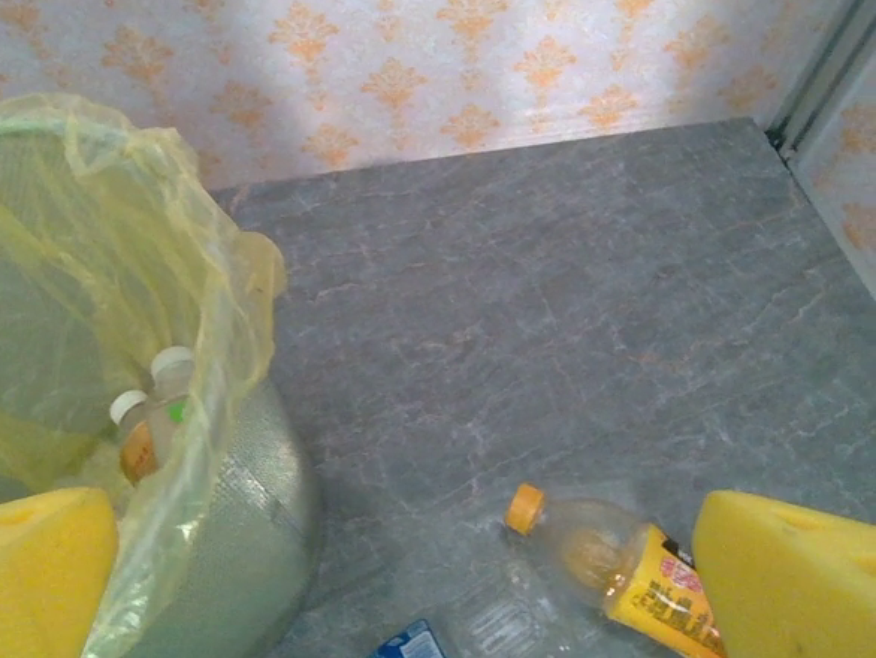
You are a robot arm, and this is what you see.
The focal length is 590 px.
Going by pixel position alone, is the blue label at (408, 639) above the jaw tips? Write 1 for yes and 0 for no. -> 0.
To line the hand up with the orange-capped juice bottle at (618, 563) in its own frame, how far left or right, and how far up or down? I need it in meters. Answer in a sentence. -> Aligning the claw with the orange-capped juice bottle at (618, 563) in the gripper frame takes 0.129 meters right and 0.224 meters down.
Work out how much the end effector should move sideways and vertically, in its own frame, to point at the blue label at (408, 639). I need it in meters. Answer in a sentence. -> The in-plane displacement from the gripper axis to the blue label at (408, 639) amounts to 0.003 meters right and 0.258 meters down.
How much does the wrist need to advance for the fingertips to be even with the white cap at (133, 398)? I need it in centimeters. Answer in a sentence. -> The forward distance from the fingertips along the gripper's axis to the white cap at (133, 398) is 29.6 centimeters.
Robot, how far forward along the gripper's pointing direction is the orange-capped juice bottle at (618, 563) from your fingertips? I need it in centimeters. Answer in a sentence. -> Along where the gripper points, the separation between its tips and the orange-capped juice bottle at (618, 563) is 17.6 centimeters.
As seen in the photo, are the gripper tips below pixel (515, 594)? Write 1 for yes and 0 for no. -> 0.
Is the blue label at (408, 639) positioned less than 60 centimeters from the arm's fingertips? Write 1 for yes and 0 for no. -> 1
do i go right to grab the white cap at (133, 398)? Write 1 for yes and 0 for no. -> 0
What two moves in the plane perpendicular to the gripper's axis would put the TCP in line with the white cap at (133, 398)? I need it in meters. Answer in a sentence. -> To center the white cap at (133, 398) on the tool axis, the gripper moves 0.206 meters left and 0.190 meters down.
